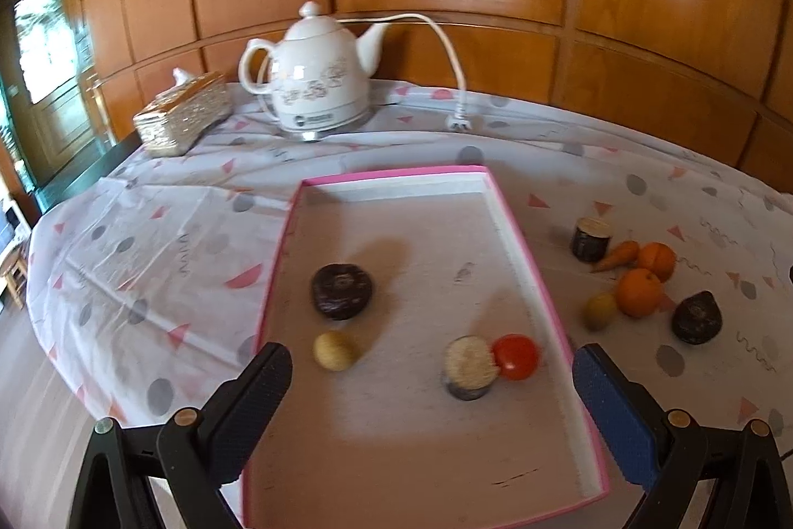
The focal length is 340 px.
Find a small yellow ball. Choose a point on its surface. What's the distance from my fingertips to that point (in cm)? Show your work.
Where the fingertips would meet: pixel (430, 333), depth ~ 13.1 cm
Small yellow ball: pixel (335, 350), depth ~ 19.3 cm
Forward = object depth - fingertip depth = 19.3 - 13.1 = 6.2 cm
Right of the fingertips ~ -5.8 cm
Down from the fingertips ~ 2.9 cm
Straight-line distance = sqrt(forward**2 + right**2 + down**2) = sqrt(6.2**2 + (-5.8)**2 + 2.9**2) = 9.0 cm
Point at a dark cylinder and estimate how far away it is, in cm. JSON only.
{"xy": [590, 238], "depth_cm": 27.2}
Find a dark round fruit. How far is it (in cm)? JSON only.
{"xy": [342, 290], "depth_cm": 22.5}
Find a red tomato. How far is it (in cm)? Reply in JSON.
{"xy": [516, 356], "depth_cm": 19.0}
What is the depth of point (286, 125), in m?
0.445
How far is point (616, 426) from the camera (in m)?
0.073
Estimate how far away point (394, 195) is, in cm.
33.6
